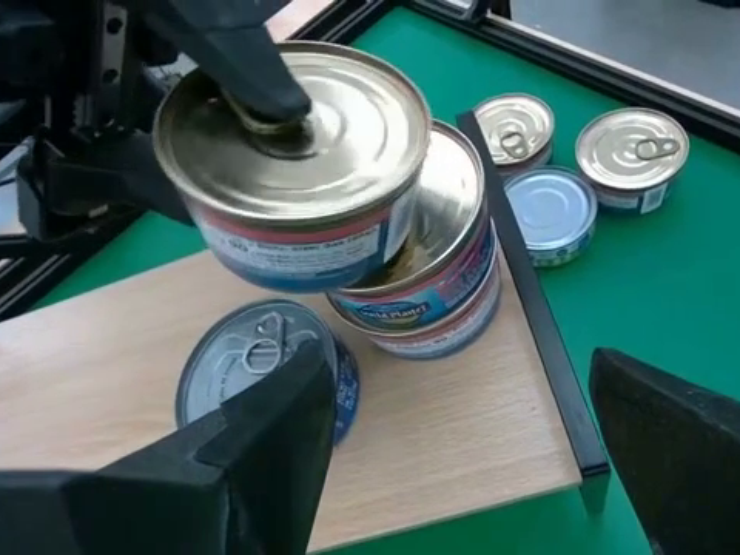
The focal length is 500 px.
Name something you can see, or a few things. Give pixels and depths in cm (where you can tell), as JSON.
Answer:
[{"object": "blue-and-red labelled can", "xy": [438, 285], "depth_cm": 18.9}, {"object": "top lid", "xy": [346, 107], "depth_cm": 16.4}, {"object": "flat silver tin", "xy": [262, 370]}]

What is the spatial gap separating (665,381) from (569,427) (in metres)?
0.111

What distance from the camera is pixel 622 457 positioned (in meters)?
0.089

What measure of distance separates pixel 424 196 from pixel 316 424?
0.407ft

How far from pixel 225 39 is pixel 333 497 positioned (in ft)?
0.625

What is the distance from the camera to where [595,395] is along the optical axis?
0.100 metres

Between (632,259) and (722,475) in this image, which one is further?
(632,259)

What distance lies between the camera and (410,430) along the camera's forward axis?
0.235 m

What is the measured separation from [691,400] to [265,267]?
0.121 meters

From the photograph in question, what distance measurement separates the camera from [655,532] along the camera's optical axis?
7.8 cm

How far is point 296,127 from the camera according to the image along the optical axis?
0.160m

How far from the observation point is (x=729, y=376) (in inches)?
12.76

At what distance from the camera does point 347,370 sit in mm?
242

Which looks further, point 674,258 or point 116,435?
point 674,258

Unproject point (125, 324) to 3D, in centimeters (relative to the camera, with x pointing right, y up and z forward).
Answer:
(-15.6, -3.0, 33.9)

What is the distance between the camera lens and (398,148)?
0.154 meters

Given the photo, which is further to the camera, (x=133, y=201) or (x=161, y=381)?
(x=161, y=381)

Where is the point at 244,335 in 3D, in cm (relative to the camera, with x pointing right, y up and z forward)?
(-6.2, -2.9, 26.0)
